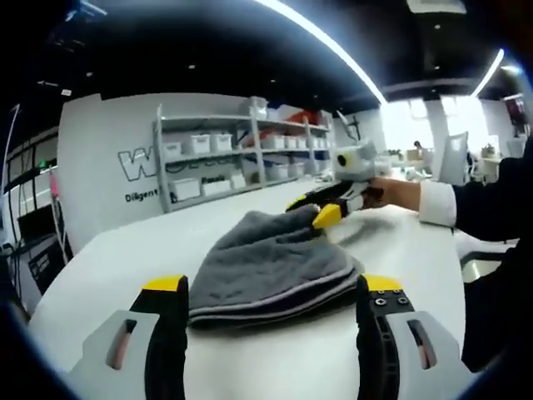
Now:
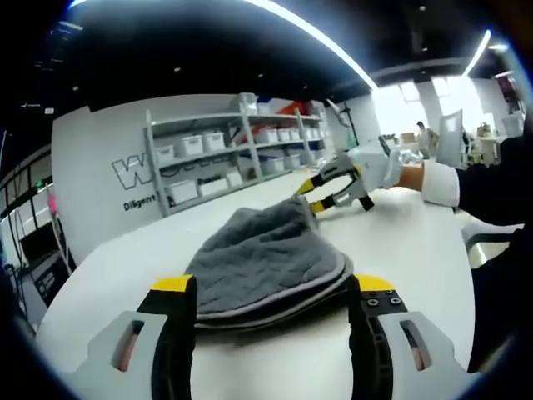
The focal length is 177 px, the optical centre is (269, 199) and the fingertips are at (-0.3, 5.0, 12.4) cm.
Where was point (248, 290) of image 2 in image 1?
[270, 284]
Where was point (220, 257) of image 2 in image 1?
[237, 255]
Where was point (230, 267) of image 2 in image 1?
[249, 264]
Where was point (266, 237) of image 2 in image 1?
[281, 239]
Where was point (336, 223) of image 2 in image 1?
[344, 231]
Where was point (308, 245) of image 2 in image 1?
[321, 247]
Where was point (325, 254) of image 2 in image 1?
[336, 255]
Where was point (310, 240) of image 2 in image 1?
[323, 243]
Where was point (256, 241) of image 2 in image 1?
[272, 241]
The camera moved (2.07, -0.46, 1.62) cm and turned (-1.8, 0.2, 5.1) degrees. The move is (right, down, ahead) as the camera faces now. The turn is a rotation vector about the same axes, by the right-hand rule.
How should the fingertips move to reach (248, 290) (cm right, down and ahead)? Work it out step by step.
Same point in image 1: (270, 284)
Lens distortion: small
Without the rotation = (270, 284) rotated by (1.8, -0.2, -5.1) degrees = (277, 277)
Disparity in x = 277 − 248 = 29 px
Pixels from centre = 277 − 269 = 8 px
Depth = (focal length × move right − pixels from centre × move ahead) / disparity = (177 × 2.07 − 8 × 1.62) / 29 = (366.39 − 12.96) / 29 = 353.43 / 29 = 12.2 cm
Right of the camera ≈ -1.6 cm
Down from the camera ≈ 7.0 cm
From the fingertips = (right, down, depth) − fingertips = (-1.6, 7.0, 12.2) − (-0.3, 5.0, 12.4) = (-1.3, 2.0, -0.2) cm
Would the fingertips close on that exact spot? no
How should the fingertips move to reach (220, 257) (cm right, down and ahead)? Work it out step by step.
Same point in image 1: (237, 255)
Lens distortion: too large to triangulate
Depth ≈ 20.1 cm
Right of the camera ≈ -6.0 cm
Down from the camera ≈ 7.1 cm
From the fingertips = (right, down, depth) − fingertips = (-6.0, 7.1, 20.1) − (-0.3, 5.0, 12.4) = (-5.7, 2.1, 7.7) cm
Would the fingertips close on that exact spot? no
